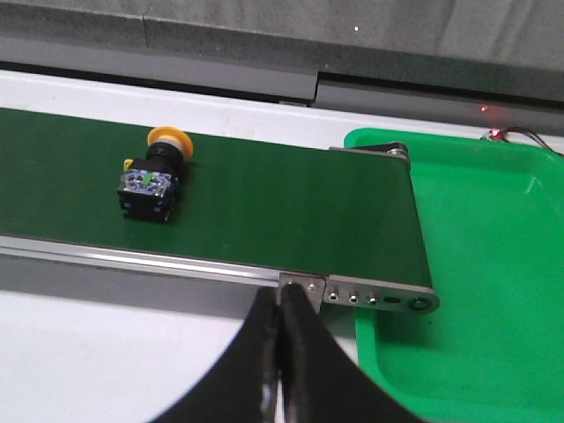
**which of the point at column 411, row 276 and the point at column 296, row 148 does the camera see from farther away**
the point at column 296, row 148

**is the point at column 28, row 166 nearer to camera compared to the point at column 130, row 43
True or false?**
true

**Does the camera see the point at column 457, row 84 from a shorter distance than the point at column 69, row 260? True or false?**
false

**what is distance of the point at column 105, row 231 to the camera
(Unit: centimetres) Roughly is fine.**
32 cm

**The point at column 69, row 260 and the point at column 28, row 166: distance? (Unit: centimetres) Roughly is fine.**
10 cm

